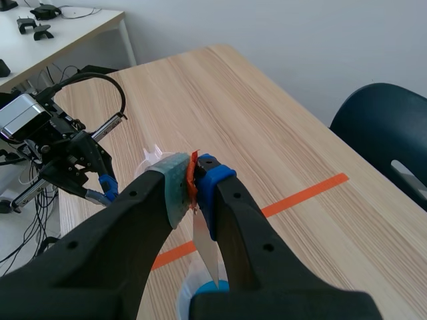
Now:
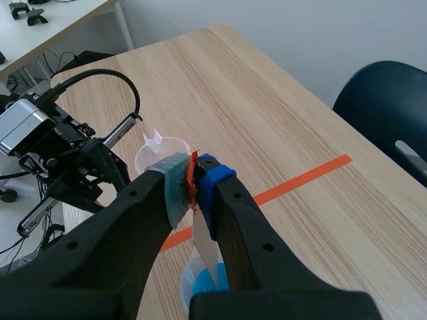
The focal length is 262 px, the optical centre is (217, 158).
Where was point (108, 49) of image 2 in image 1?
[111, 65]
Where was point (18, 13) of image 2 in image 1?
[25, 28]
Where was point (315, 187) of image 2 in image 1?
[312, 205]
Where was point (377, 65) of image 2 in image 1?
[373, 87]
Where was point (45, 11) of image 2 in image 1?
[52, 27]
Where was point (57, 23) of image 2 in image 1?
[63, 38]
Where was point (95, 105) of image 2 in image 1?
[96, 118]
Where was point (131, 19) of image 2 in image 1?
[134, 36]
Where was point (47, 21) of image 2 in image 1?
[52, 36]
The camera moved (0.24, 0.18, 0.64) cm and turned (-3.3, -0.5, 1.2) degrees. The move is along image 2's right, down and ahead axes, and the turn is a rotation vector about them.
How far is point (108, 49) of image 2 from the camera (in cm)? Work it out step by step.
Same point in image 1: (111, 65)
Lens distortion: small
Corrected for the turn = (111, 65) rotated by (3.3, 0.5, -1.2) degrees = (109, 50)
Parallax in x = 109 − 108 = 1 px, too small to triangulate
Depth by eye ≈ 142.3 cm
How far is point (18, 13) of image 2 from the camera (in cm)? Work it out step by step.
Same point in image 1: (25, 28)
Lens distortion: small
Corrected for the turn = (25, 28) rotated by (3.3, 0.5, -1.2) degrees = (20, 14)
Parallax in x = 20 − 18 = 2 px, too small to triangulate
Depth by eye ≈ 114.1 cm
